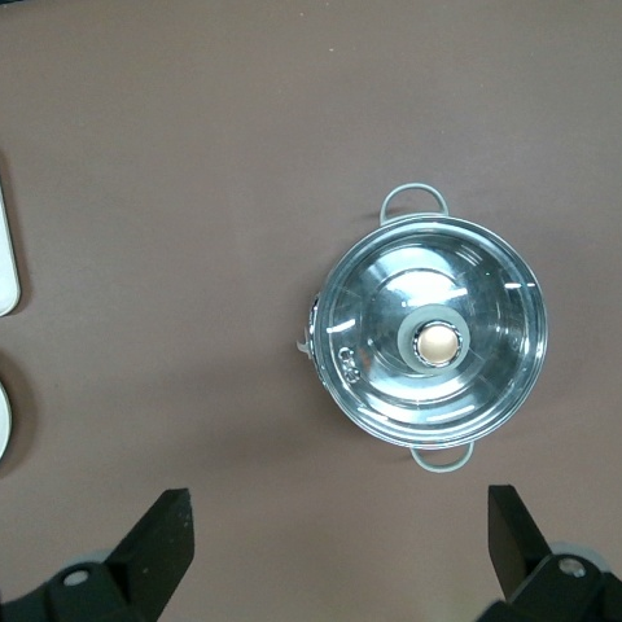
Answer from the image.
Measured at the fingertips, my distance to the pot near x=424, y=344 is 30.8 centimetres.
